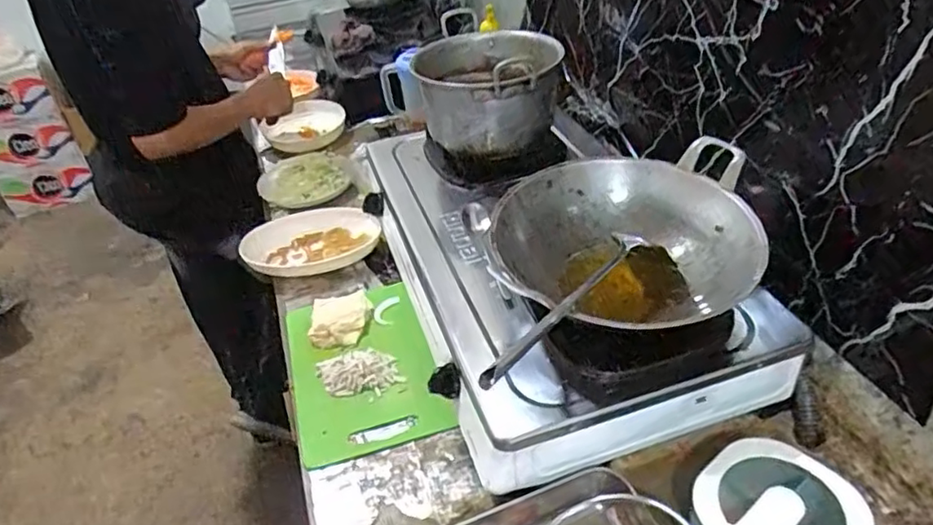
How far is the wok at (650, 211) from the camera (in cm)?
71.8
